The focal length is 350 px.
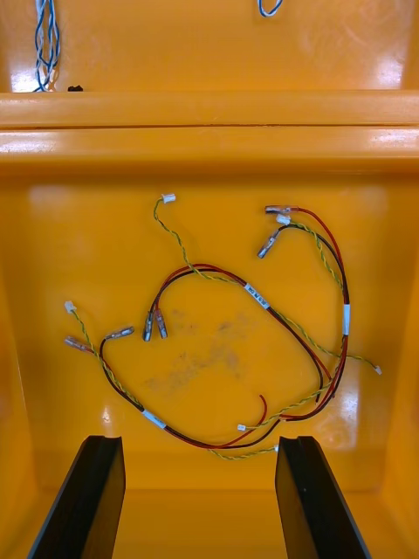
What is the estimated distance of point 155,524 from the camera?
0.891 feet

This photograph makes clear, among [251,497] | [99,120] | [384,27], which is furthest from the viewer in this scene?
[251,497]

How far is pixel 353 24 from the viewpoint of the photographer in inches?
8.07

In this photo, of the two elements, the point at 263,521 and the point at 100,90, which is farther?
the point at 263,521

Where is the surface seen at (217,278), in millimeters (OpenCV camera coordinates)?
(11, -1, 245)

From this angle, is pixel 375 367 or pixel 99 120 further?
pixel 375 367

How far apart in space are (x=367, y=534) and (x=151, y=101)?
340mm

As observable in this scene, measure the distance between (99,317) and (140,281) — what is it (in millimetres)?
42

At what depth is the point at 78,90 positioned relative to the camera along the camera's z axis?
0.21m

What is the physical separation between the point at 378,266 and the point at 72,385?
0.25 m

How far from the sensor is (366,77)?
21.2 centimetres

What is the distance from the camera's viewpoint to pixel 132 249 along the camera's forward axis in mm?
241

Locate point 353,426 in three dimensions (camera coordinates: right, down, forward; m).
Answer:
(0.124, 0.121, 0.281)

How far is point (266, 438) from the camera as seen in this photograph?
283 mm

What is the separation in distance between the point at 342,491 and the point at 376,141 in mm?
290

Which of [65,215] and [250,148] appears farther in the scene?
[65,215]

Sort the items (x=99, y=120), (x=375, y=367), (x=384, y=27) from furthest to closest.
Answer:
(x=375, y=367)
(x=384, y=27)
(x=99, y=120)

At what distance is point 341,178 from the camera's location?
0.751ft

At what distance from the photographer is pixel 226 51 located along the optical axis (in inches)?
8.22

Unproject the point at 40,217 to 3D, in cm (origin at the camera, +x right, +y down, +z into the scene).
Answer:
(-11.1, -4.3, 23.6)

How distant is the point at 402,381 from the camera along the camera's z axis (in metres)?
0.27

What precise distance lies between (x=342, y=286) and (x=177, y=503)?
22.4 cm

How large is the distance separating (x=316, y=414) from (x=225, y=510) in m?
0.11
